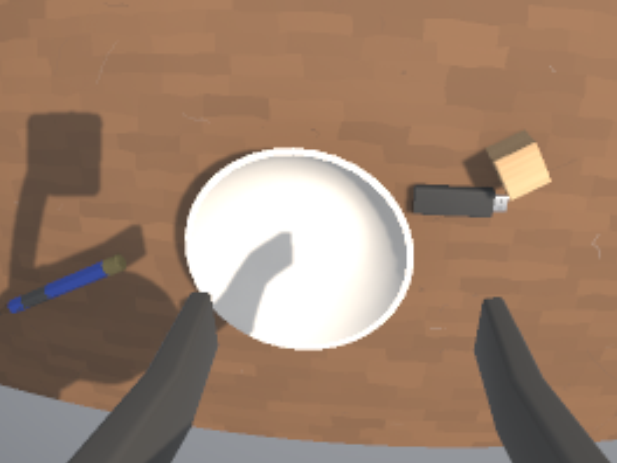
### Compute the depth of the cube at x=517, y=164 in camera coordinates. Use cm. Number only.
21.4

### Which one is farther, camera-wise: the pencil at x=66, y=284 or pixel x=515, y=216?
pencil at x=66, y=284

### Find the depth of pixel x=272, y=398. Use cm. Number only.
31.9

